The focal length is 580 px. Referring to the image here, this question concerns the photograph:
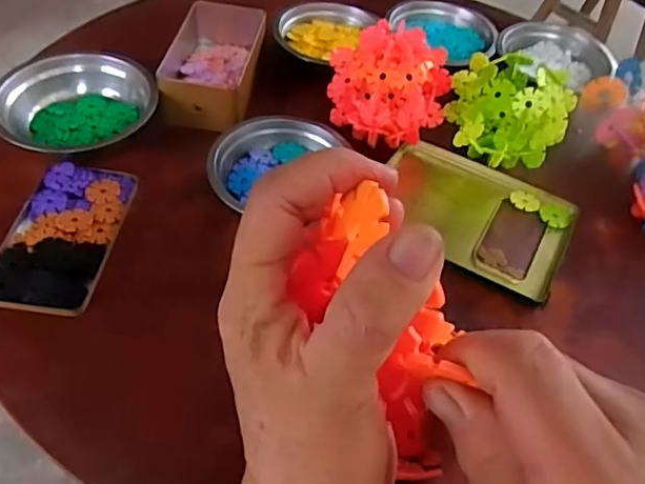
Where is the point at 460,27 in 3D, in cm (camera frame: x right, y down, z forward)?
(17.3, -27.0, 74.3)

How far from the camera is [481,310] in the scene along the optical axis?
531 mm

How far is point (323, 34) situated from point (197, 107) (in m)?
0.211

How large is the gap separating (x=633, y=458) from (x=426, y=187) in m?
0.490

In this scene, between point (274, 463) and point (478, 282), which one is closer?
point (274, 463)

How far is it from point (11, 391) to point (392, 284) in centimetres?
39.4

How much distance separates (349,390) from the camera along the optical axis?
157mm

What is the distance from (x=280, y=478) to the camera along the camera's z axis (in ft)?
0.551

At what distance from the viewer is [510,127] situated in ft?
1.861

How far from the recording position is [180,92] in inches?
24.09

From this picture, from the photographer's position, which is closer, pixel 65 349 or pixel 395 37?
pixel 65 349

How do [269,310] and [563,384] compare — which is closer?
[563,384]

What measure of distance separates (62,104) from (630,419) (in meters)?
0.626

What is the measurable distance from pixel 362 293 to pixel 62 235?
17.30 inches

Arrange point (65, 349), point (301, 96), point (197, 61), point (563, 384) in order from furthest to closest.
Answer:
point (301, 96)
point (197, 61)
point (65, 349)
point (563, 384)

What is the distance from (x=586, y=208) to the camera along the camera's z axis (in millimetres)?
627

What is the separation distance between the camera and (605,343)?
515mm

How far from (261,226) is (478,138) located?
19.12 inches

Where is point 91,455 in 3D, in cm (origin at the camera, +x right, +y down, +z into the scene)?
(-16.6, 15.3, 41.4)

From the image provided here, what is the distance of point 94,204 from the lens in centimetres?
54.5

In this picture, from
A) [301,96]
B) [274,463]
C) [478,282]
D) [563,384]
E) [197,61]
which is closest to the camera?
[563,384]

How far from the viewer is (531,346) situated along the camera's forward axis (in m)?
0.151

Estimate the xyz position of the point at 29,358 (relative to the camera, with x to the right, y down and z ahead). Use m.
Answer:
(-0.231, 0.092, 0.452)
